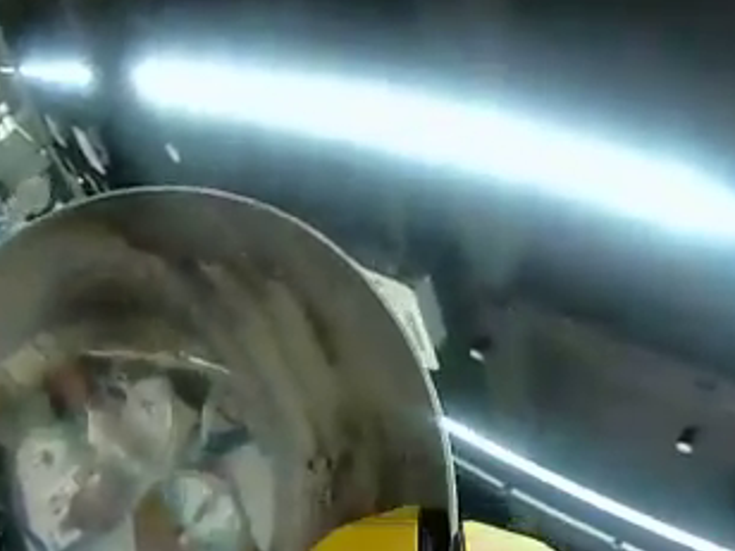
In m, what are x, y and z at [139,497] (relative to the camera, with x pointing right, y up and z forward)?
(-0.080, -0.073, 0.147)

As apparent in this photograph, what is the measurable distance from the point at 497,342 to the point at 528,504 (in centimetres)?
232.6

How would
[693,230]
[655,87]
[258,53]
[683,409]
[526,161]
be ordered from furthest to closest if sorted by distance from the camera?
[258,53] > [683,409] > [526,161] > [693,230] > [655,87]

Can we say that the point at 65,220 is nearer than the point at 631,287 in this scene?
Yes

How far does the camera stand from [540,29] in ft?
6.135

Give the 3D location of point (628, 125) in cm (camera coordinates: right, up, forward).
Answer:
(109.1, 65.0, 187.5)

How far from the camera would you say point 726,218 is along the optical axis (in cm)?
166.2

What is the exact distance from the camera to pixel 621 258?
229.6cm

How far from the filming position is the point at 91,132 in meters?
5.403

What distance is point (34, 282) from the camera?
0.154 metres

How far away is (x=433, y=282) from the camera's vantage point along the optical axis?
11.166 feet

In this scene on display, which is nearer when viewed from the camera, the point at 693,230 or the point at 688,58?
the point at 688,58

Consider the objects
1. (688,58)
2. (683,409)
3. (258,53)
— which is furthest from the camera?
(258,53)

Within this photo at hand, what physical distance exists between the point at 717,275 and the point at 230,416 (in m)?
2.447

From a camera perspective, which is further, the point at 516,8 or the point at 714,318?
the point at 714,318

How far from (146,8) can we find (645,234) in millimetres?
3863

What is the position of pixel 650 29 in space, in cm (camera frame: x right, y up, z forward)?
(105.3, 96.8, 156.2)

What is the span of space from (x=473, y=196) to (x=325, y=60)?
1.164 m

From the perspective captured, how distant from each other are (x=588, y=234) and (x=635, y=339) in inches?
28.58

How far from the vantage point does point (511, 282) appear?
292.3cm

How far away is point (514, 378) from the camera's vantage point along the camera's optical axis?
3504 mm

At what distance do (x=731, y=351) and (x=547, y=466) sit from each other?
2.261 metres

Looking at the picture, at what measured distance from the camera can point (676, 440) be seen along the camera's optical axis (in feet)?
9.130
